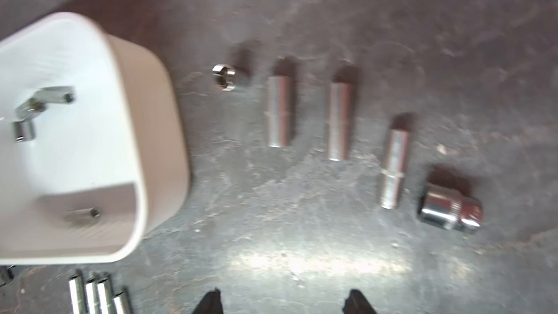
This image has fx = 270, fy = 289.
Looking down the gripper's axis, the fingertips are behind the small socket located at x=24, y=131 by 21.1 cm.
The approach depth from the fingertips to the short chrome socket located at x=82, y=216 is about 16.3 cm.
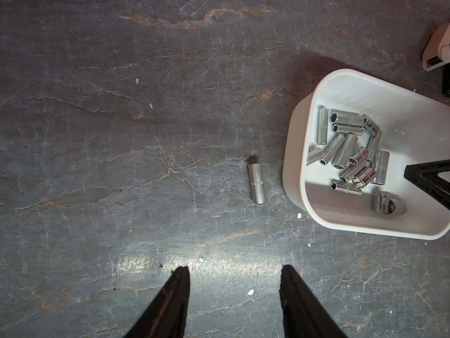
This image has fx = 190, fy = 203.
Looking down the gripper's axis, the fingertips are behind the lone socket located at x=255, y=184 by 14.1 cm.
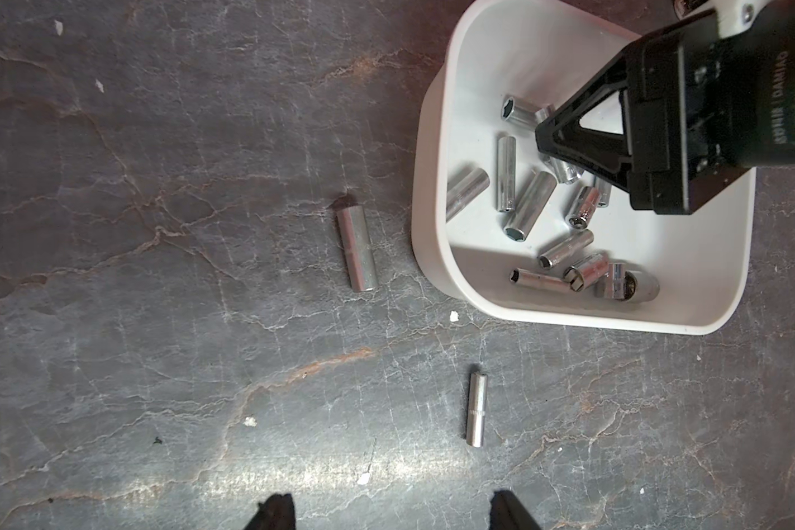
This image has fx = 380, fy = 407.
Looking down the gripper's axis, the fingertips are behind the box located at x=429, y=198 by 13.6 cm.
